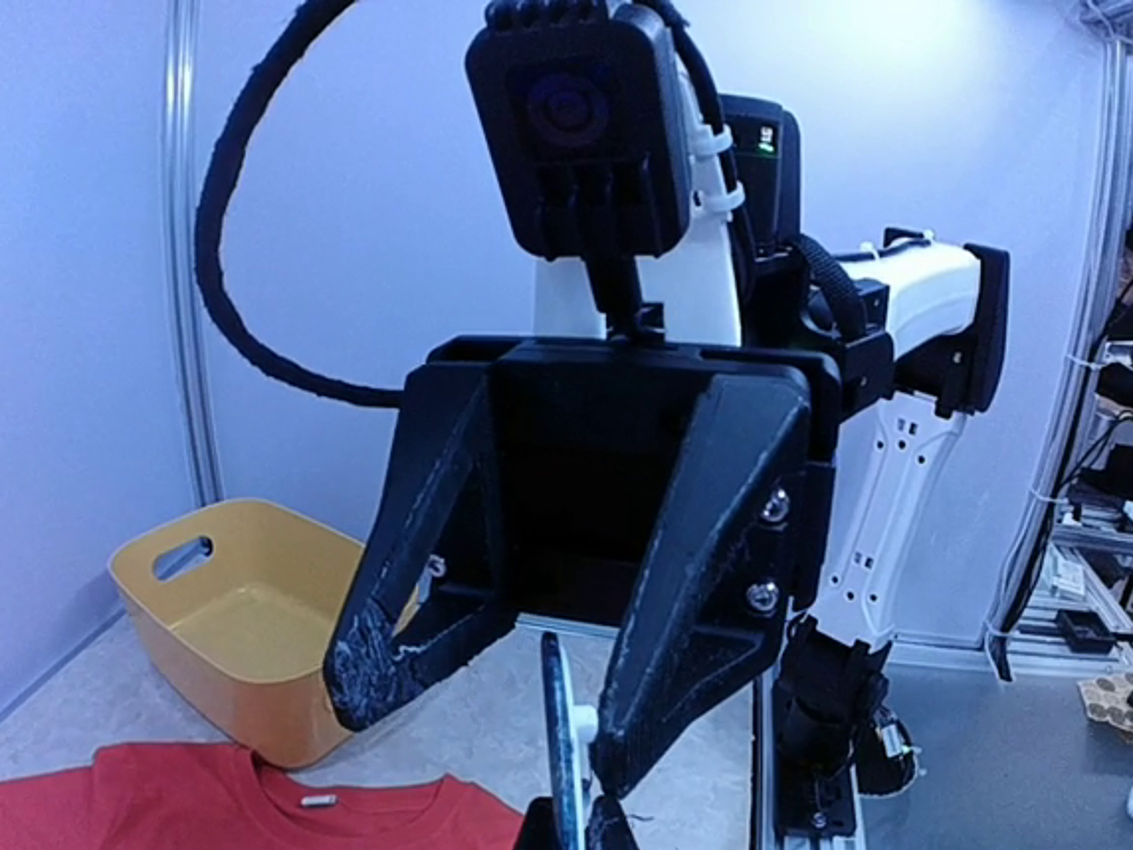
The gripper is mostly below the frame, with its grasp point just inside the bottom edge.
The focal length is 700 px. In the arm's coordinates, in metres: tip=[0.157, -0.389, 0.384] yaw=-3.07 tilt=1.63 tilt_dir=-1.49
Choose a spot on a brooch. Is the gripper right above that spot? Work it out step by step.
Brooch: pixel (565, 743)
Spot straight below the gripper: (572, 823)
Offset right in the picture ≈ -0.002 m
Offset up in the picture ≈ 0.004 m
Picture right, in the arm's axes = (cos(yaw), sin(yaw)) = (cos(-3.07), sin(-3.07)) = (-0.997, -0.072)
Picture up, in the arm's axes = (-sin(yaw), cos(yaw)) = (0.072, -0.997)
Move = offset right · picture right + offset up · picture up = -0.002 · (-0.997, -0.072) + 0.004 · (0.072, -0.997) = (0.002, -0.004) m
Target = tip + move = (0.157, -0.389) + (0.002, -0.004) = (0.159, -0.393) m
Distance to move = √(0.002² + (-0.004)²) = 0.004 m
Lined up (within 0.02 m)? 0.004 < 0.02, so yes
